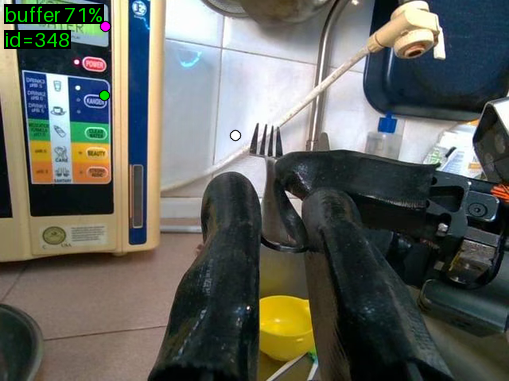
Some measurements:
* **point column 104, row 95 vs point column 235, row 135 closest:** point column 104, row 95
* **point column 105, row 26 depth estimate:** 11.2 inches
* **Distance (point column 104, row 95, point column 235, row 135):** 10.0 inches
